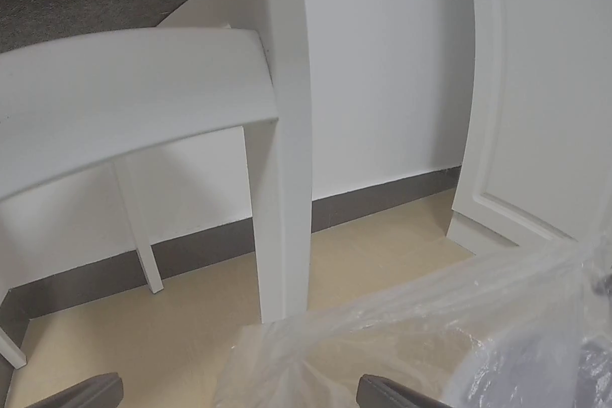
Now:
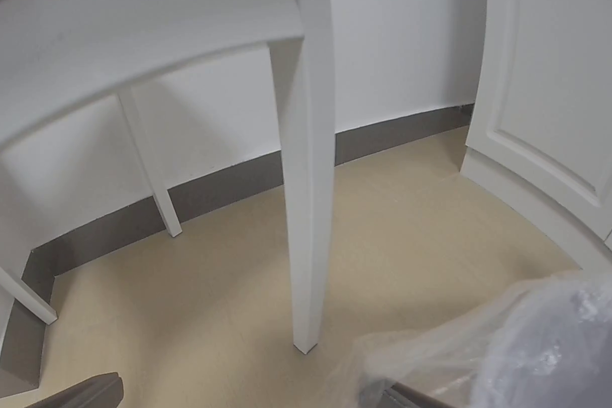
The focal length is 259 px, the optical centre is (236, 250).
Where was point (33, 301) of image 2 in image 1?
[3, 343]
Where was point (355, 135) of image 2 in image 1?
[340, 201]
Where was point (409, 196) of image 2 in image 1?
[393, 261]
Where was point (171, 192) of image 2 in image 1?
[155, 248]
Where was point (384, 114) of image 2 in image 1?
[370, 179]
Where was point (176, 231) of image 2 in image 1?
[157, 287]
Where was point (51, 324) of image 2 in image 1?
[19, 369]
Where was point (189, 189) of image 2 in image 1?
[173, 246]
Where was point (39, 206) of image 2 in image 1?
[22, 246]
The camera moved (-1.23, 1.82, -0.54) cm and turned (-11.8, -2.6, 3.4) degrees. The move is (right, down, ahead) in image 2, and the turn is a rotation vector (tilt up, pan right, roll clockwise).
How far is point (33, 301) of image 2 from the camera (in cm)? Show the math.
In image 1: (3, 343)
Lens distortion: too large to triangulate
Depth by eye ≈ 41.1 cm
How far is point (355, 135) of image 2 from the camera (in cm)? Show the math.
In image 1: (340, 201)
Lens distortion: too large to triangulate
Depth by eye ≈ 61.5 cm
